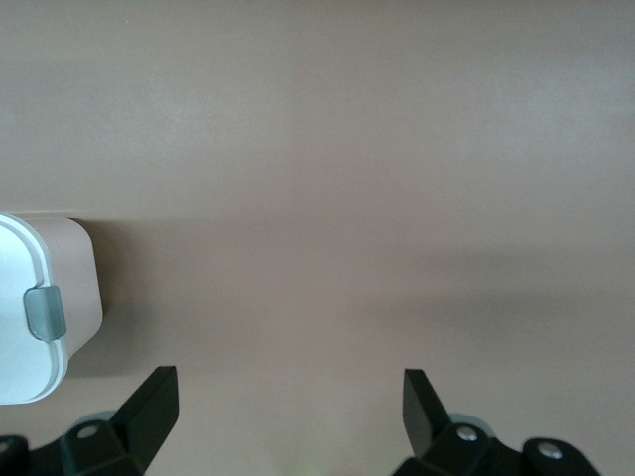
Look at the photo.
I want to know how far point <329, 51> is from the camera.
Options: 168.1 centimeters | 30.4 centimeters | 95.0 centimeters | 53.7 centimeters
53.7 centimeters

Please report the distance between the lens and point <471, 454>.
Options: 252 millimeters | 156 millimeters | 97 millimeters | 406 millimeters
97 millimeters

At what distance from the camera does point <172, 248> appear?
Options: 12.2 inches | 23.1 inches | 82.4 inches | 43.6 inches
23.1 inches

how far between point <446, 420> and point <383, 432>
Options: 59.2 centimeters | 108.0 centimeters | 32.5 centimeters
59.2 centimeters

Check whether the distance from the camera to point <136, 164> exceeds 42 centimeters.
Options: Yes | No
Yes

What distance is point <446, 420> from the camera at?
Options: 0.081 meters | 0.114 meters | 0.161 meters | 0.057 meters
0.114 meters

